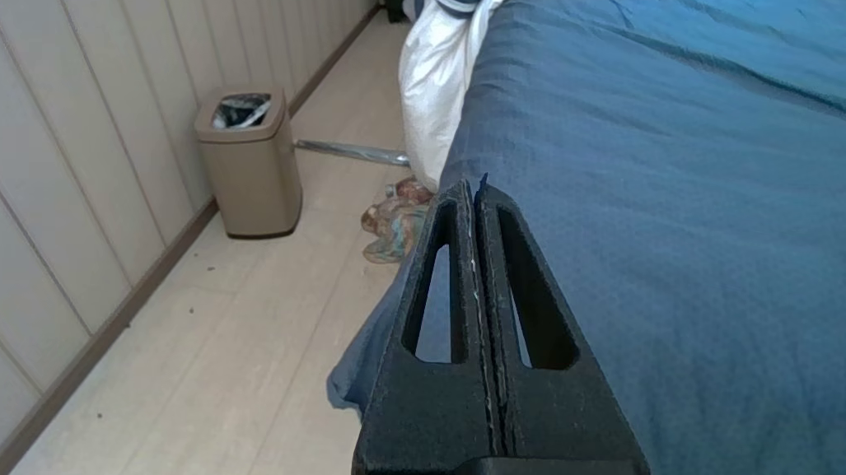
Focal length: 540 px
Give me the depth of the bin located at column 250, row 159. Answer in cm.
97.1 centimeters
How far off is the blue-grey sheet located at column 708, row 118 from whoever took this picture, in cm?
49.3 centimeters
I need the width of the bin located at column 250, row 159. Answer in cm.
15.9 centimeters
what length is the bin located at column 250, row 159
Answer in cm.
30.4 centimeters
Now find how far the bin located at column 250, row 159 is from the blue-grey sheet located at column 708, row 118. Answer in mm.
746 millimeters
